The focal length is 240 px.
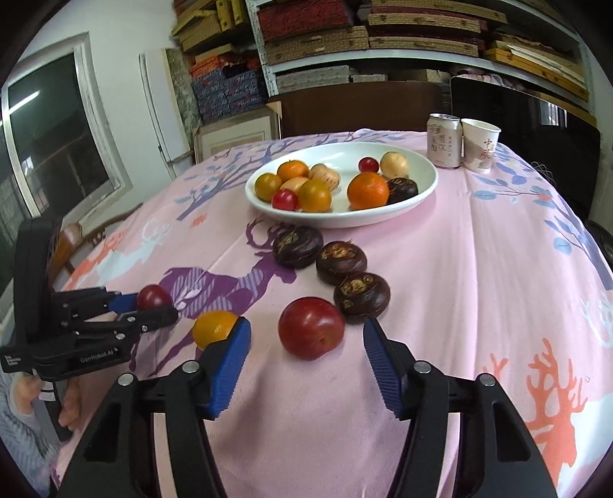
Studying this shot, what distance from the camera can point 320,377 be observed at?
0.137m

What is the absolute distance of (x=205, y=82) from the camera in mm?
1119

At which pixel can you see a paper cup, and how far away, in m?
(480, 145), 0.268 m

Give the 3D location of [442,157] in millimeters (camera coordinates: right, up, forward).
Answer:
(225, 174, 322)

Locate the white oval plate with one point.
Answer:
[418, 195]

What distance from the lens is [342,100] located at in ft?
3.114

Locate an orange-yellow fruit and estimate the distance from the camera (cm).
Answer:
[213, 328], 14.6 cm

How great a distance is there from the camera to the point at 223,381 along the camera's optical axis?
2.91 inches

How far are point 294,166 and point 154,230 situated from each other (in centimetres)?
26.3

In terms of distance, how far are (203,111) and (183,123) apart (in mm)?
170

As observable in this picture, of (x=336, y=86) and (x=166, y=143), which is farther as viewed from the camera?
(x=166, y=143)

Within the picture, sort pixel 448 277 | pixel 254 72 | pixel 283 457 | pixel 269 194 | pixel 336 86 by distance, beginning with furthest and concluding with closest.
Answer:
1. pixel 254 72
2. pixel 336 86
3. pixel 269 194
4. pixel 448 277
5. pixel 283 457

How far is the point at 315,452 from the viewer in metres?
0.100

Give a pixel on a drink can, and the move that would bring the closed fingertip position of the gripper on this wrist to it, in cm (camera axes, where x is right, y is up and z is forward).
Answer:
[443,141], offset (22.0, 23.2, 17.3)

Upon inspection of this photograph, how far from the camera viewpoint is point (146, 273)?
26.0 cm

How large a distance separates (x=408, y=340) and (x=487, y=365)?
0.060 metres

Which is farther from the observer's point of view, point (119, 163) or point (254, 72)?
point (254, 72)

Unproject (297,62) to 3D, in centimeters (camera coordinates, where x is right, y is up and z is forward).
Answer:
(-5.6, 101.3, 88.2)

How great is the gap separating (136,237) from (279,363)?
34.9cm

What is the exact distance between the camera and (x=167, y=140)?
1.165 meters

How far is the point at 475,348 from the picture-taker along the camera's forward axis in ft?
0.395
